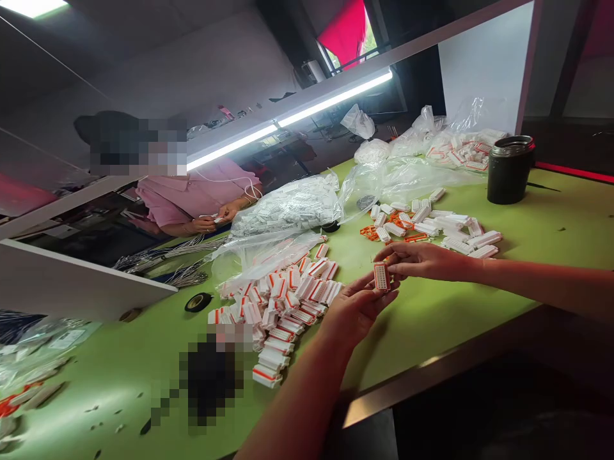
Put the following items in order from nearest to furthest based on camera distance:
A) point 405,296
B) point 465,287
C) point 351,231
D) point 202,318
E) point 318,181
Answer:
point 465,287 < point 405,296 < point 351,231 < point 202,318 < point 318,181

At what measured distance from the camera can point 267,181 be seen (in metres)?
3.825

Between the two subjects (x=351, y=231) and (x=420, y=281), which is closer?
(x=420, y=281)

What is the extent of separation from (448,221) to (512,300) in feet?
0.633

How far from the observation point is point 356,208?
568 millimetres

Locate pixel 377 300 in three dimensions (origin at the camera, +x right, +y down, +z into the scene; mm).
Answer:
(106, 144, 304)

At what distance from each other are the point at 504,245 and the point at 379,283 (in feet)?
0.795

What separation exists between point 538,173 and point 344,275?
528 millimetres

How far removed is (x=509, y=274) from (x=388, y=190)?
1.075 feet

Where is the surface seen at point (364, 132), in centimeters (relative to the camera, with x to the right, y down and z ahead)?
(20.6, -47.7, 73.6)

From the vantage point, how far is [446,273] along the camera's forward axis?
0.219 meters

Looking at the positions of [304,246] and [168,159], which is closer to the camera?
[304,246]

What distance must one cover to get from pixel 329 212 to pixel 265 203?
202mm

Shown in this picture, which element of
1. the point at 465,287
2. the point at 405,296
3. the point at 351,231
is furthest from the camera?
the point at 351,231

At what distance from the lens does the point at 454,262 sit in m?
0.217

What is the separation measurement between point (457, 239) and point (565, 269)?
177 mm

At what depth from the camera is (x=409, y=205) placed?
1.524 feet

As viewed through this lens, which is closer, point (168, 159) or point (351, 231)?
point (351, 231)

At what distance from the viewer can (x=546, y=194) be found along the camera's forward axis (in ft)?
0.992

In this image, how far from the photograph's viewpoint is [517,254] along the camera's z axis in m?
0.262

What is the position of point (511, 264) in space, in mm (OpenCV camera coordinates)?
(230, 53, 186)

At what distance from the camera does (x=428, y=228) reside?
1.241ft

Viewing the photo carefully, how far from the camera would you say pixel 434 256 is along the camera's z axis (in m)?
0.233
